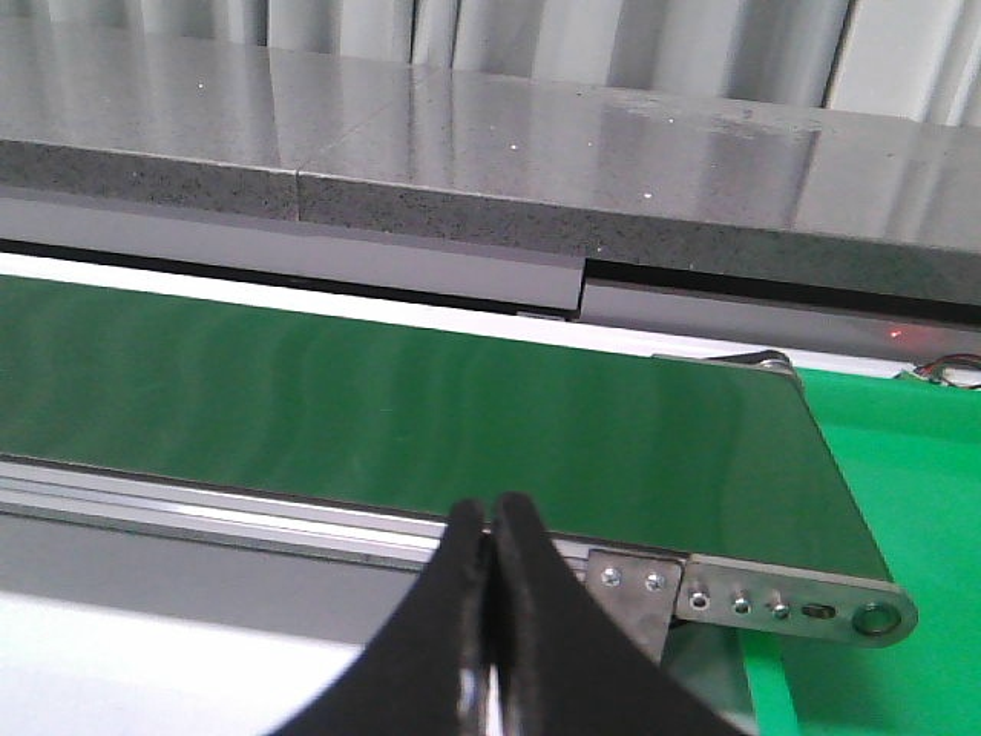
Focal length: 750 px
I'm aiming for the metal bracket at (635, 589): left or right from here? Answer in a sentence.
To center on the metal bracket at (635, 589), the arm must translate right.
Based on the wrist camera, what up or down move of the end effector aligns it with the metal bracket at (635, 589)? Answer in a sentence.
In the gripper's frame, the metal bracket at (635, 589) sits relative to its pointing line, up or down, at 108 mm down.
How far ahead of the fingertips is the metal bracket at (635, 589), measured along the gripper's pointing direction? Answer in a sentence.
Measured along the approach axis, the fingertips are short of the metal bracket at (635, 589) by 131 mm.
